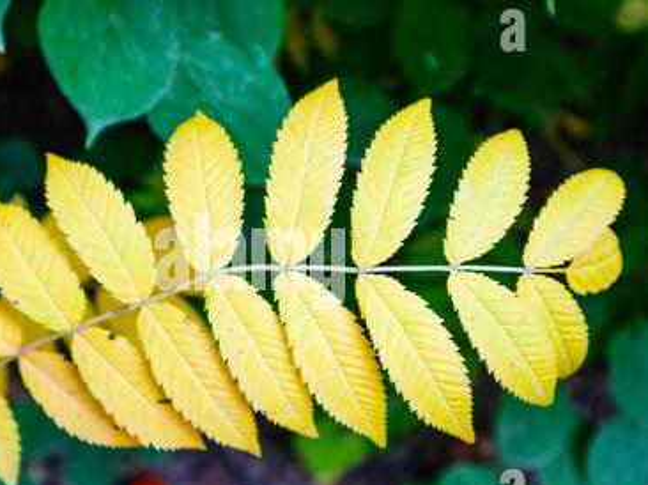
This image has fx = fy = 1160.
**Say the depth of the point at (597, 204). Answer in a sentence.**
The distance from the camera to the point at (597, 204) is 0.302 meters.

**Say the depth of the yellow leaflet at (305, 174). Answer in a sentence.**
The distance from the camera to the yellow leaflet at (305, 174) is 0.299 meters.

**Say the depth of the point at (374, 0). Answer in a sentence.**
The distance from the camera to the point at (374, 0) is 0.419 meters.

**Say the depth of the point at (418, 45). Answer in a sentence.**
The distance from the camera to the point at (418, 45) is 0.407 meters.

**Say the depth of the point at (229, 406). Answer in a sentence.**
The distance from the camera to the point at (229, 406) is 0.308 meters.

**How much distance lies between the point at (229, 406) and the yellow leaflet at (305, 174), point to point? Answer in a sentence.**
Between the point at (229, 406) and the yellow leaflet at (305, 174), the distance is 0.065 meters.

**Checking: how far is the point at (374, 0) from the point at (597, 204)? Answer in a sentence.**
From the point at (374, 0) to the point at (597, 204) it is 0.150 meters.

